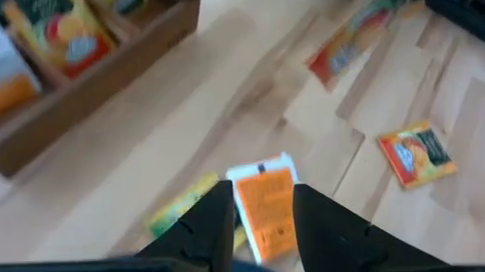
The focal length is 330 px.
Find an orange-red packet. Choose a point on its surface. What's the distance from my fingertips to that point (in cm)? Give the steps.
Where the fingertips would meet: pixel (268, 196), depth ≈ 11.0 cm
Orange-red packet: pixel (419, 158), depth ≈ 35.6 cm
Ahead = object depth - fingertip depth = 35.6 - 11.0 = 24.6 cm
Right of the fingertips ≈ 19.0 cm
Down from the fingertips ≈ 0.1 cm
Total distance = √(ahead² + right² + down²) = √(24.6² + 19.0² + 0.1²) = 31.1 cm
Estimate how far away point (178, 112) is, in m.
0.323
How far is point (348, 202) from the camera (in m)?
0.318
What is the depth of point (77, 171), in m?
0.277
